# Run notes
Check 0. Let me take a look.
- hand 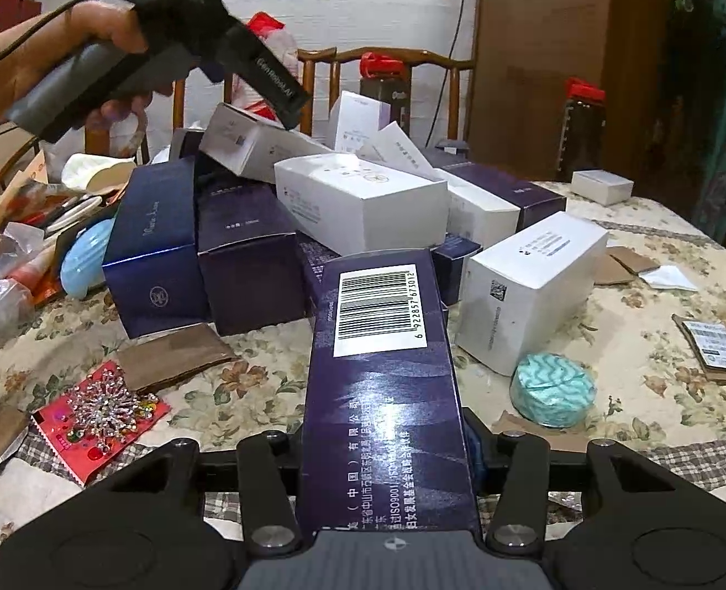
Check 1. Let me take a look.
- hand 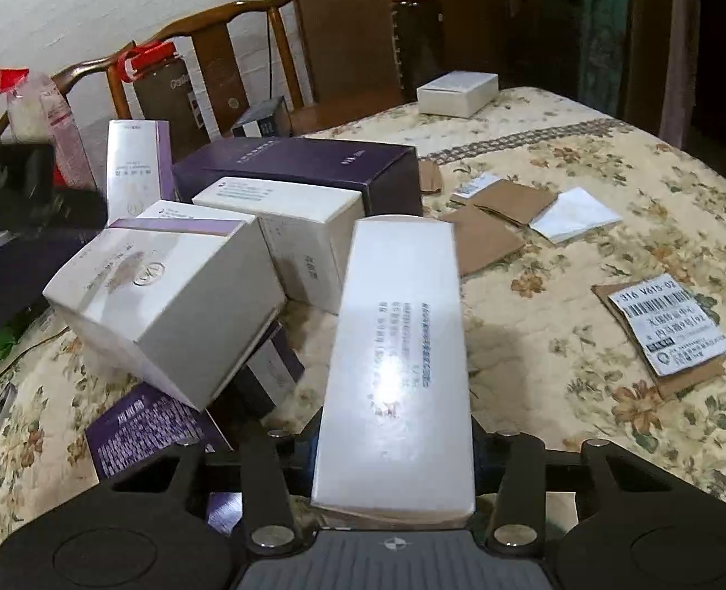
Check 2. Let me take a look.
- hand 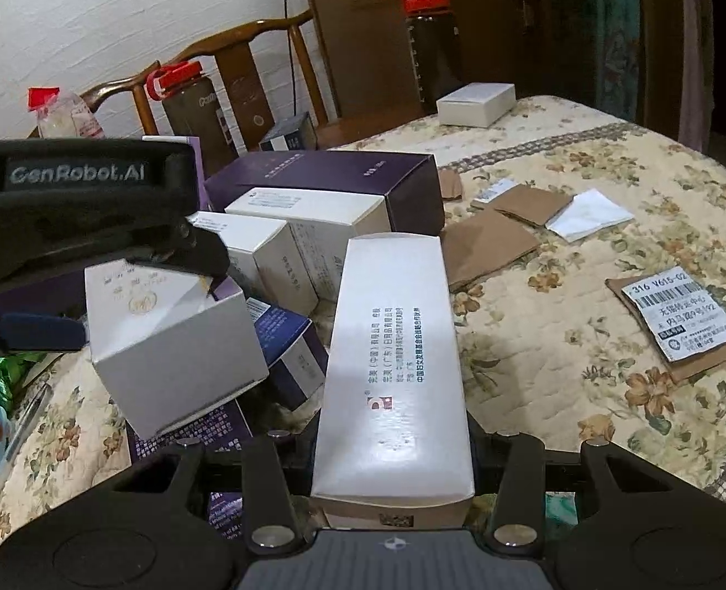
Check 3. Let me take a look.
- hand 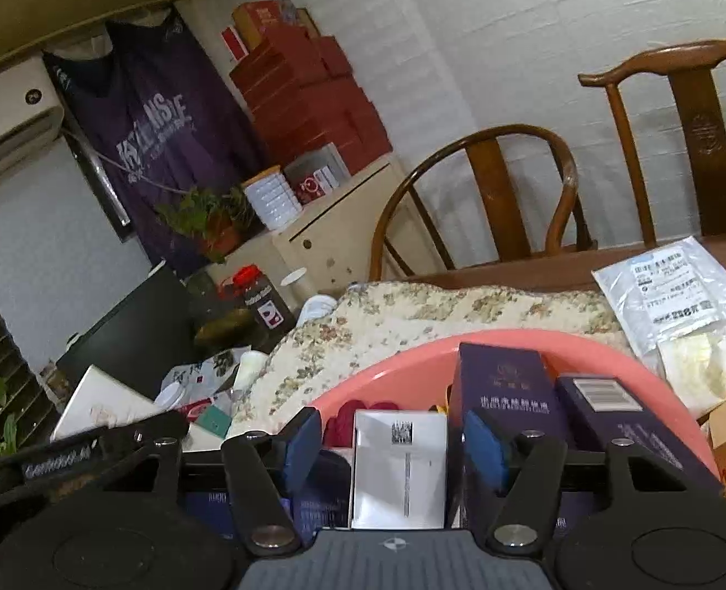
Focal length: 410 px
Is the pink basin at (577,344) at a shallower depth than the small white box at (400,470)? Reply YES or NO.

NO

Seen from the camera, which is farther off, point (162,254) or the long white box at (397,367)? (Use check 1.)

Point (162,254) is the more distant one.

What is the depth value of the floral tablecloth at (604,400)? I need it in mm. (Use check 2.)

156 millimetres from the camera.

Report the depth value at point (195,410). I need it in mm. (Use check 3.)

616 millimetres or so.

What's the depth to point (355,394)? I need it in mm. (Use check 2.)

Point (355,394) sits about 105 millimetres away.

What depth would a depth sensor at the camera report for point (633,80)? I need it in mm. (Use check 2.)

The depth is 831 millimetres.

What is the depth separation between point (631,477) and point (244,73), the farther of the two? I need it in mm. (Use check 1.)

The gap is 1101 millimetres.

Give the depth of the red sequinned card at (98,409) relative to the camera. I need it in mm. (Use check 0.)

175 millimetres or so.

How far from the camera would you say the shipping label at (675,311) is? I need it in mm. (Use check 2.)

Maybe 171 millimetres.

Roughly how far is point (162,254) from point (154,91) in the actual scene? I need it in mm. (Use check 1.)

They're about 347 millimetres apart.

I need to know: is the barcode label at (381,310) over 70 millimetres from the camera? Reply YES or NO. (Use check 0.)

YES

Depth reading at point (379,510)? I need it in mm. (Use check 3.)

Estimated at 160 millimetres.

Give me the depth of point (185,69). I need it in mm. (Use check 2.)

Estimated at 399 millimetres.

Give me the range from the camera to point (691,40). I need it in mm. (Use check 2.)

958 millimetres.

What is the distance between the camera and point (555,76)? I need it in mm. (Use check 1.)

Somewhere near 805 millimetres.

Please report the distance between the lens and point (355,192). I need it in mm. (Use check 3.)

Estimated at 1264 millimetres.

